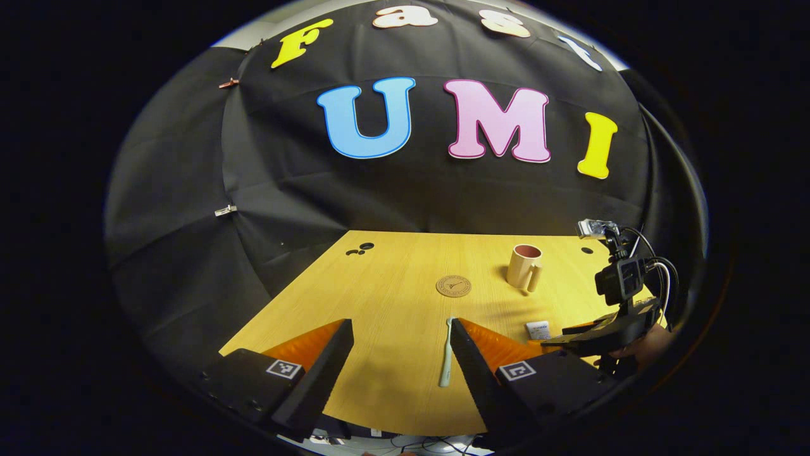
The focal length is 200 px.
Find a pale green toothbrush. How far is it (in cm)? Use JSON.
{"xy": [447, 354], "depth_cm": 28.8}
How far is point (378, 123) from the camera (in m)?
0.556
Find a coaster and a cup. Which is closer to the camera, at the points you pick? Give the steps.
Coaster: pixel (453, 285), depth ≈ 48.0 cm
Cup: pixel (525, 266), depth ≈ 41.4 cm
Compare the depths: 41.4 < 48.0
Closer: cup
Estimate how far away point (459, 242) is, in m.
0.708
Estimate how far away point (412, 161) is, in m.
0.626
